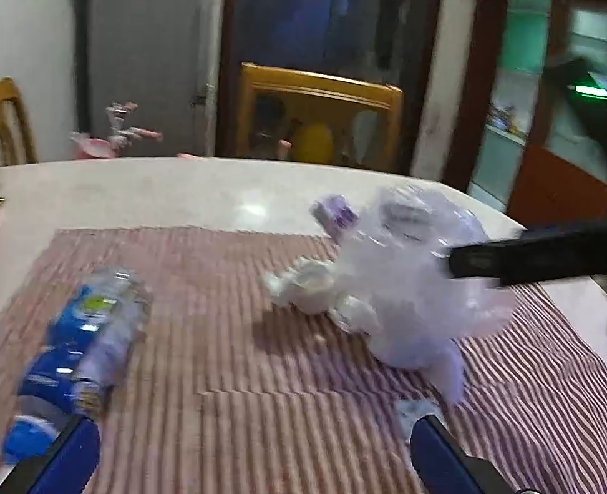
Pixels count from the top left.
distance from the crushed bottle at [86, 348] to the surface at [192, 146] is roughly 170cm
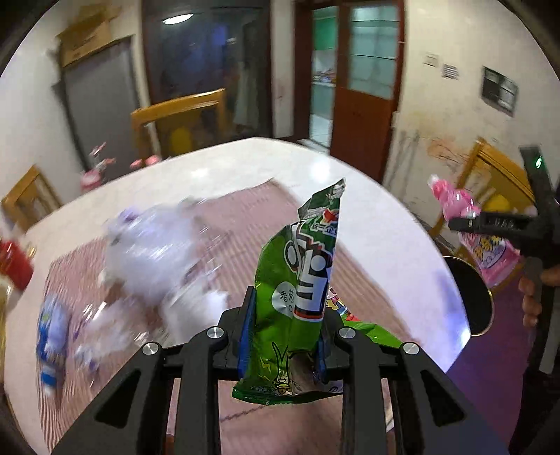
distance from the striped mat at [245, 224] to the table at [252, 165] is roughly 24cm
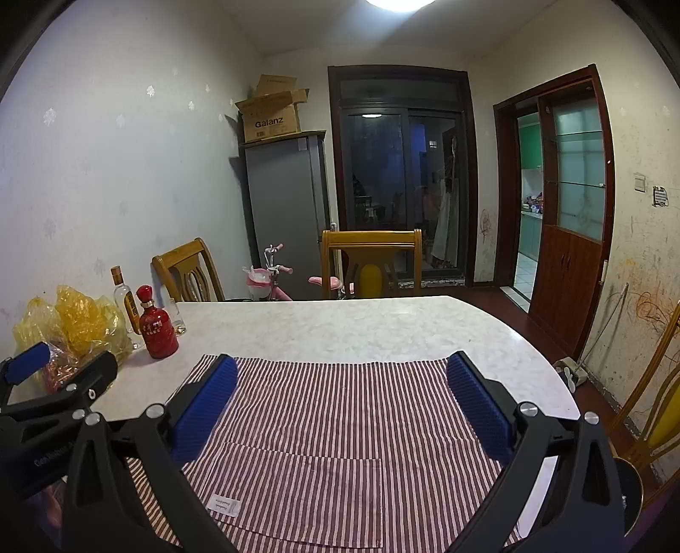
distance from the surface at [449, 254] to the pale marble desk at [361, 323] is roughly 258cm
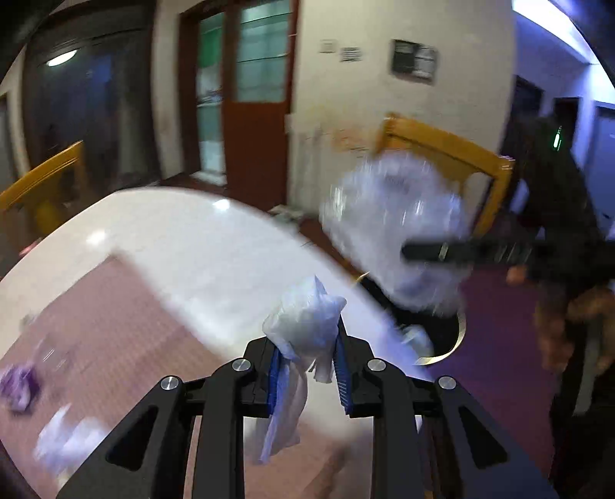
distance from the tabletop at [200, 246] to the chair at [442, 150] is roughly 63cm
